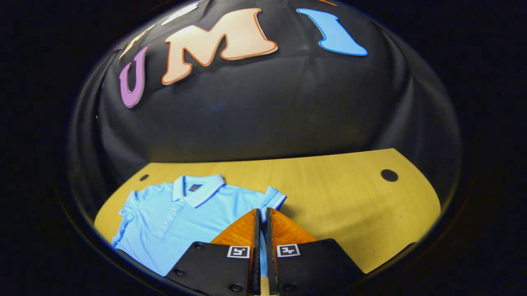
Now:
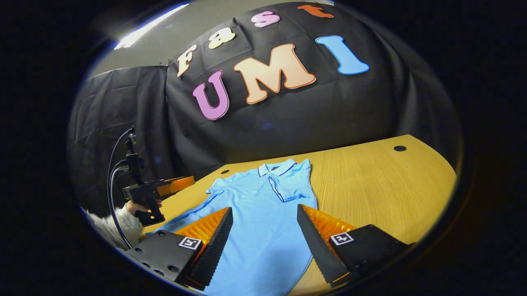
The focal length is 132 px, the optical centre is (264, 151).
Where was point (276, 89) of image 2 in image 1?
[206, 61]
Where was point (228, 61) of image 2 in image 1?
[166, 34]
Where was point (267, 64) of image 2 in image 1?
[208, 29]
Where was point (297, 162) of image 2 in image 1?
[227, 183]
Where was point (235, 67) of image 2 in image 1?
[167, 38]
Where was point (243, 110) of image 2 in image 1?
[160, 93]
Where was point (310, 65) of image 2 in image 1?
[275, 32]
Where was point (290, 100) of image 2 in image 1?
[227, 77]
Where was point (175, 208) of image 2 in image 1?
out of view
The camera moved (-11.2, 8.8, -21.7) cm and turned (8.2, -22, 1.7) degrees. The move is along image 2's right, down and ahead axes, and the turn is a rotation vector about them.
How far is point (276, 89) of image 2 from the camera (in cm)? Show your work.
Match in image 1: (206, 61)
Lens distortion: too large to triangulate
Estimated depth ≈ 55.4 cm
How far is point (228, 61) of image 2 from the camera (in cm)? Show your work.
Match in image 1: (166, 34)
Lens distortion: too large to triangulate
Estimated depth ≈ 57.4 cm
